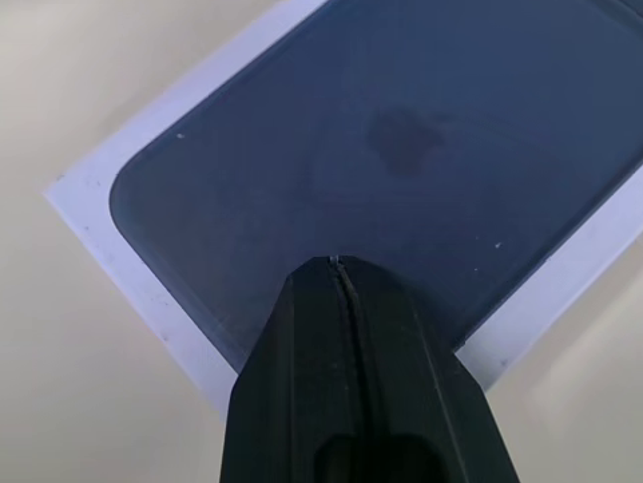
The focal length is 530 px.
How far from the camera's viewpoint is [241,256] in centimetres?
10.0

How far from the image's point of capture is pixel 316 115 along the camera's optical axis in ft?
0.356

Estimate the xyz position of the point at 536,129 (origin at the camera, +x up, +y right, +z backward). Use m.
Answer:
(0.022, 0.042, -0.105)

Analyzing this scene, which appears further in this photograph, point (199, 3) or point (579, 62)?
point (199, 3)

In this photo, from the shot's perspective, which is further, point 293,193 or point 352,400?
point 293,193

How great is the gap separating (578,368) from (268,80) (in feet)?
0.297

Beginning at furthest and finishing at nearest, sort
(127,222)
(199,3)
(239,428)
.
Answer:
(199,3) > (127,222) > (239,428)

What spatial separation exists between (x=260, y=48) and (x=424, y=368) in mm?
80

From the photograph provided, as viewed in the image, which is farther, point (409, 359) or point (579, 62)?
point (579, 62)

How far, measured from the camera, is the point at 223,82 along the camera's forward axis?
0.112 metres

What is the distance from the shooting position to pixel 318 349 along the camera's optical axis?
6.7 centimetres

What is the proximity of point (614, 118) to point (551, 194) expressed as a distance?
21 millimetres

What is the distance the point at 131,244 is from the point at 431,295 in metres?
0.057

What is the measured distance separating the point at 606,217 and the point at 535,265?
1.7 cm

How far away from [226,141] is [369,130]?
1.15 inches

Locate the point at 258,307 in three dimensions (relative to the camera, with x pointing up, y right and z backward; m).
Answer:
(-0.012, -0.012, -0.096)

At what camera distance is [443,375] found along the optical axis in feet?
0.221

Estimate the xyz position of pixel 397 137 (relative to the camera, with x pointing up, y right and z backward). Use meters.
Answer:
(0.021, 0.015, -0.106)

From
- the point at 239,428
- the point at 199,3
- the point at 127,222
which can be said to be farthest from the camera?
the point at 199,3

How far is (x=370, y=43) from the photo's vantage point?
113mm

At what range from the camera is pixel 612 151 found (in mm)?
103

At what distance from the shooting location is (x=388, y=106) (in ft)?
0.356

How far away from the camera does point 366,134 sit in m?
0.107
